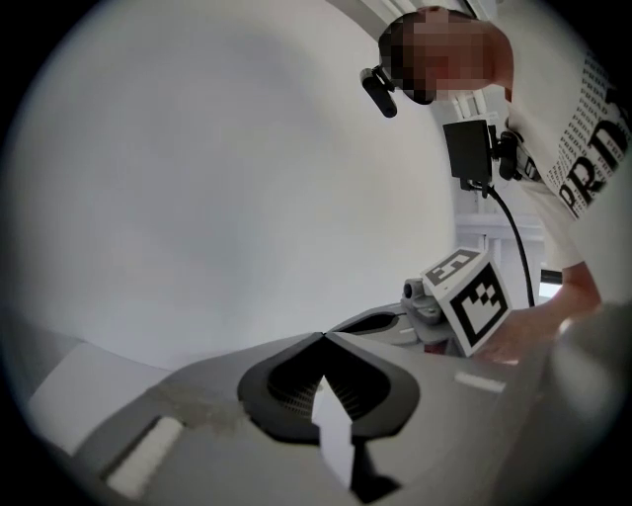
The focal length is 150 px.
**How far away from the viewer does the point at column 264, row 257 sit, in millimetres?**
295 millimetres.

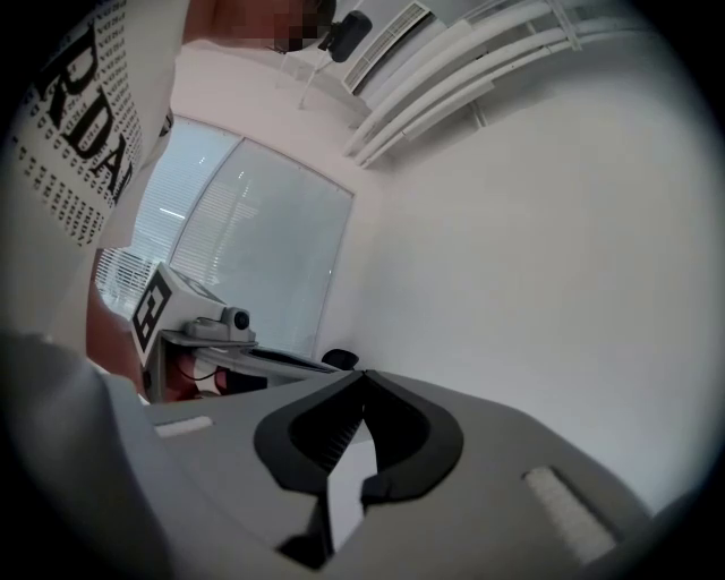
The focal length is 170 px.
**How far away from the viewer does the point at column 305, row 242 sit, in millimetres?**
1434 millimetres.

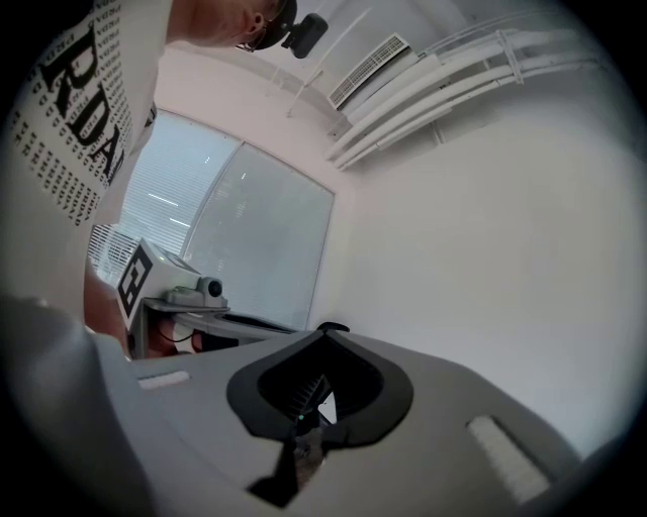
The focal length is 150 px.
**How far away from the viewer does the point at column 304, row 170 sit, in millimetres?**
1751 millimetres.

